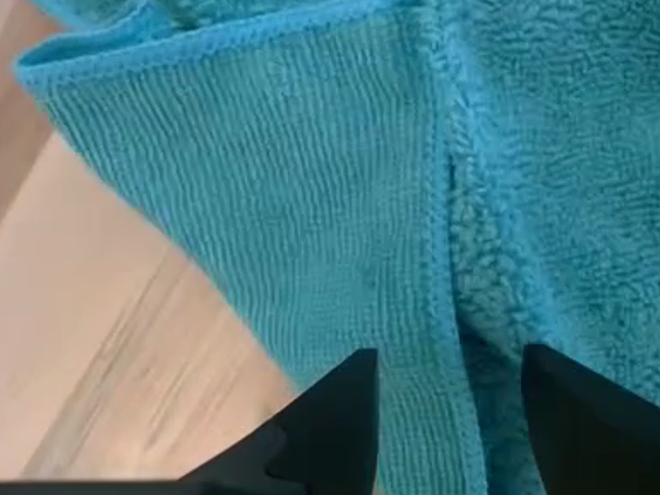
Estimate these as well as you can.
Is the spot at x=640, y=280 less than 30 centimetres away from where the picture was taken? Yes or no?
Yes.

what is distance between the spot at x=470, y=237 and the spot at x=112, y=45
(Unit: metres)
0.090 metres.

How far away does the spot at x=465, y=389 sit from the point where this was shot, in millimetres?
121 millimetres.

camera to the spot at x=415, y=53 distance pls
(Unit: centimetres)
11.9 centimetres.

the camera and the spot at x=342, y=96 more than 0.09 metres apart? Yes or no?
Yes.

